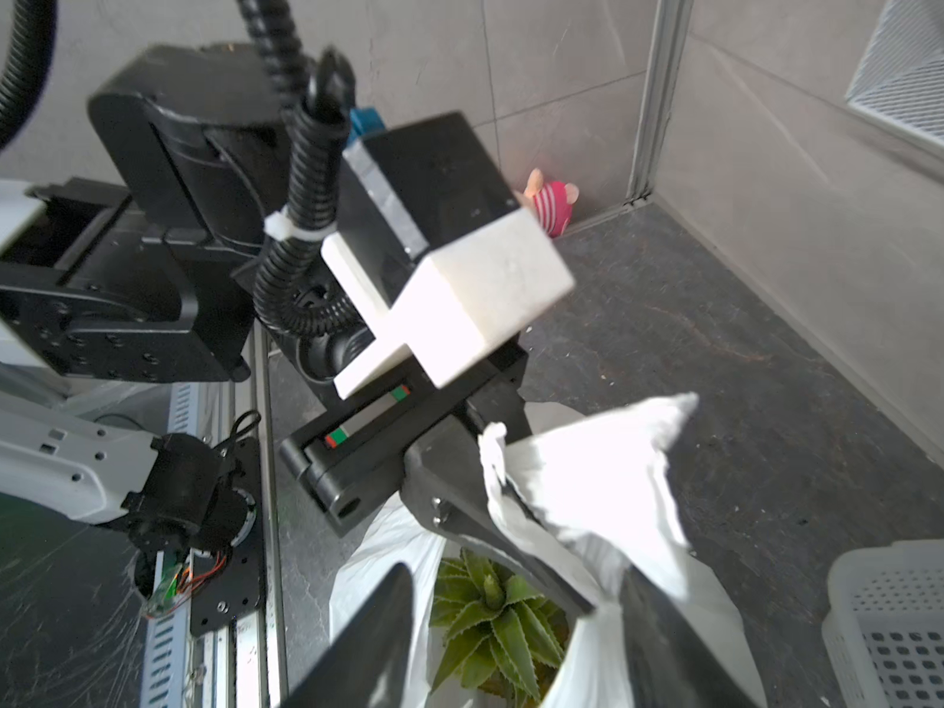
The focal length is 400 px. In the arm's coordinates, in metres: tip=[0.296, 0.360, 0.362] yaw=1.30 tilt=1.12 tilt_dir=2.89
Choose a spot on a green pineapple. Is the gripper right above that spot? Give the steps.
Green pineapple: pixel (506, 628)
Going straight down, the gripper lands at: (537, 642)
Gap right in the image ≈ -0.020 m
Gap up in the image ≈ 0.007 m
Image right, in the arm's axes = (cos(yaw), sin(yaw)) = (cos(1.30), sin(1.30)) = (0.267, 0.964)
Image up, in the arm's axes = (-sin(yaw), cos(yaw)) = (-0.964, 0.267)
Move = gap right × image right + gap up × image up = -0.020 × (0.267, 0.964) + 0.007 × (-0.964, 0.267) = (-0.012, -0.017) m
Goal = tip + move = (0.296, 0.360) + (-0.012, -0.017) = (0.284, 0.343) m
Length of the move = √((-0.012)² + (-0.017)²) = 0.021 m
Lined up (within 0.02 m)? 0.021 ≥ 0.02, so no
